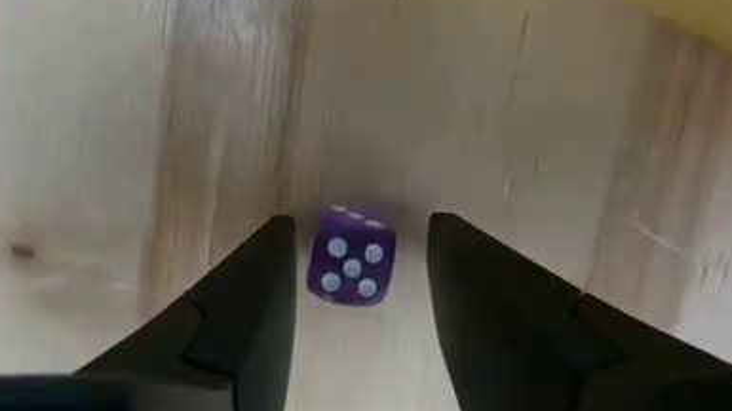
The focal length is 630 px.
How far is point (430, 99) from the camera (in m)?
0.11
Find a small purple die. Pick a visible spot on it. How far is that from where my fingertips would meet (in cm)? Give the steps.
Where the fingertips would meet: pixel (374, 255), depth ≈ 10.9 cm
Small purple die: pixel (354, 240), depth ≈ 10.9 cm
Ahead = object depth - fingertip depth = 10.9 - 10.9 = 0.0 cm
Right of the fingertips ≈ -0.4 cm
Down from the fingertips ≈ -0.3 cm
Total distance = sqrt(ahead^2 + right^2 + down^2) = sqrt(0.0^2 + (-0.4)^2 + (-0.3)^2) = 0.5 cm
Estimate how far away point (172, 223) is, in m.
0.11
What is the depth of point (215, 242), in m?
0.11
